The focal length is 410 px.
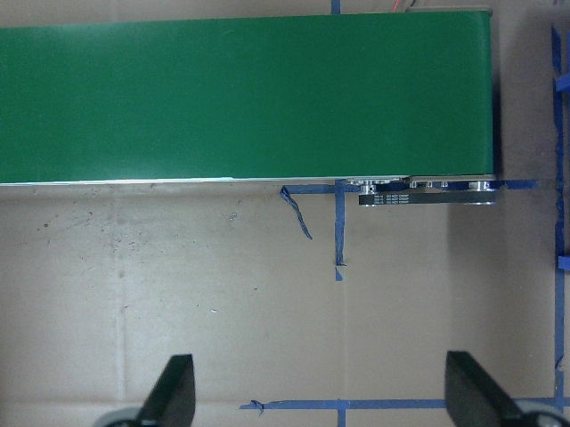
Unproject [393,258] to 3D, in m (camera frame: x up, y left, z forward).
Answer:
(-0.050, -0.118, 0.459)

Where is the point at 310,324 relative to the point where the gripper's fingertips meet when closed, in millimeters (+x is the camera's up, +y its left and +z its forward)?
(-66, -15, 303)

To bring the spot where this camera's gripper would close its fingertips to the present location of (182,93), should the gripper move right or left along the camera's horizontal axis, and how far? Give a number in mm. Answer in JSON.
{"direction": "left", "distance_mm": 110}

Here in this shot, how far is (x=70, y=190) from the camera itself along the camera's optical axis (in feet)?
1.532

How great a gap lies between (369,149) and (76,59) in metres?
0.291

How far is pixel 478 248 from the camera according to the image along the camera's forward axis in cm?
45.5

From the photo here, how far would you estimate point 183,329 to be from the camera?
46.8 centimetres

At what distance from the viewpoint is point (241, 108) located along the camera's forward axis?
0.390 metres

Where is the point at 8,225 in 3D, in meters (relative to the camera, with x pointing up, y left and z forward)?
(-0.014, 0.317, 0.470)

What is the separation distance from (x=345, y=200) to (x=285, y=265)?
0.322ft

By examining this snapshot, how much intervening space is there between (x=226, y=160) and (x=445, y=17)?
24.3 centimetres

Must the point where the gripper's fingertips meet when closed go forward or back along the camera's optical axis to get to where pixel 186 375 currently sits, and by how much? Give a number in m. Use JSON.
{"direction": "back", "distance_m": 0.025}

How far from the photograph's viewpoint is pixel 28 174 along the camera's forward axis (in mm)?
395

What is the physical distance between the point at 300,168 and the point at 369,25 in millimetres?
147

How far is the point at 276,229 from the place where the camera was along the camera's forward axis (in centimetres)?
46.2

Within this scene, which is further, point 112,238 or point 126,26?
point 112,238

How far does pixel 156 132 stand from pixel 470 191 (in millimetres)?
300

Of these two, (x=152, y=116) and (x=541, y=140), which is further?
(x=541, y=140)

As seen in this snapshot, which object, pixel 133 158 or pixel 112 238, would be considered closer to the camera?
pixel 133 158

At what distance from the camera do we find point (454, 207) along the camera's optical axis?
455mm

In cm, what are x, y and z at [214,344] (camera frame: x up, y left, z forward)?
(-14.8, 8.2, 46.7)

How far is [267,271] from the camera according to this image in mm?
463

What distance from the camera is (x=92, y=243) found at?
46.8cm

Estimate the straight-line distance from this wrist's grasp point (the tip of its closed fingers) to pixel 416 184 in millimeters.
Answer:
269

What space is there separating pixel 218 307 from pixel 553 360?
1.235ft
